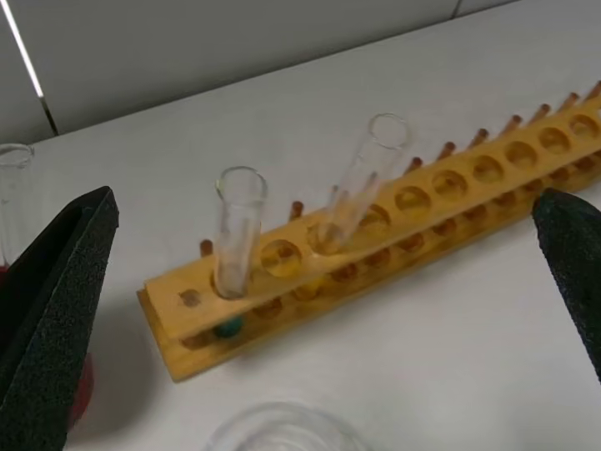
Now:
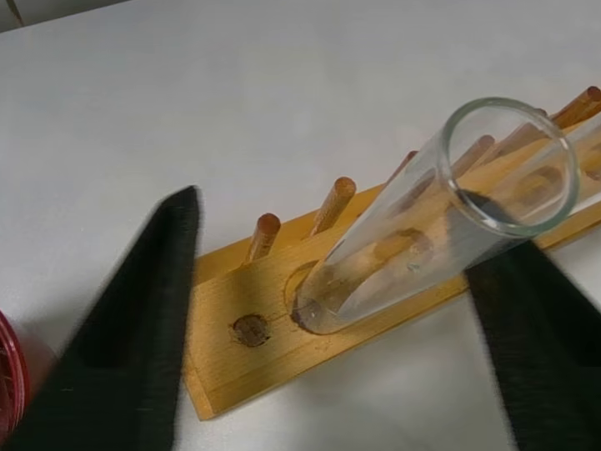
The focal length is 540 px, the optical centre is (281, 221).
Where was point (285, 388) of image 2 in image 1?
[232, 360]
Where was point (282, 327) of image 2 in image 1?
[209, 296]
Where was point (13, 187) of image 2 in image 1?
hidden
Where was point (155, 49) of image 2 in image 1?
[146, 146]
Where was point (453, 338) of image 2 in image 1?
[346, 327]
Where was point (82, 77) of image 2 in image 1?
[97, 166]
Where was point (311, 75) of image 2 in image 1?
[252, 158]
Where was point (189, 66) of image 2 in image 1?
[169, 155]
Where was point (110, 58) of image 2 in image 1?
[116, 153]
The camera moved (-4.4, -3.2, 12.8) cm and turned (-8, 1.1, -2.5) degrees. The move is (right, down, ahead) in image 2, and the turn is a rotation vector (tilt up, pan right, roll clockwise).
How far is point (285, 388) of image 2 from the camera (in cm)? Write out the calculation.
Match in image 1: (232, 360)
Lens distortion: small
With the camera's turn undone = (232, 360) rotated by (8, -1.1, 2.5) degrees = (219, 280)
Parallax in y = 280 - 388 = -108 px
Pixels from centre = 280 - 221 = 59 px
Depth = (focal length × move down - pixels from centre × move ahead) / parallax = (540 × (-3.2) - 59 × 12.8) / (-108) = (-1728 - 755.2) / (-108) = -2483.2 / (-108) = 23.0 cm
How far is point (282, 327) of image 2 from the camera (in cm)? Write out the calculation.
Match in image 1: (209, 296)
Lens distortion: small
With the camera's turn undone = (209, 296) rotated by (8, -1.1, 2.5) degrees = (198, 217)
Parallax in y = 217 - 327 = -110 px
Pixels from centre = 217 - 221 = -4 px
Depth = (focal length × move down - pixels from centre × move ahead) / parallax = (540 × (-3.2) - (-4) × 12.8) / (-110) = (-1728 - (-51.2)) / (-110) = -1676.8 / (-110) = 15.2 cm
